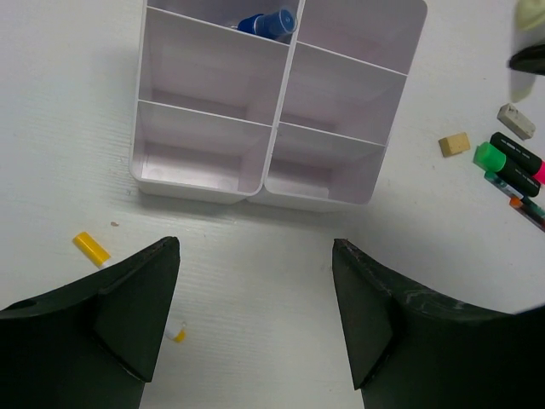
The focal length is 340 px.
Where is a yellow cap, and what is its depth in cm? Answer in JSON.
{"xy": [83, 242], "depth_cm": 27.0}
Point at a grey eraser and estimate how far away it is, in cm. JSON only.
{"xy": [509, 117], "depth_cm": 43.2}
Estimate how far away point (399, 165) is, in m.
0.382
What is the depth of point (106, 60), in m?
0.297
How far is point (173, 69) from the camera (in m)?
0.265
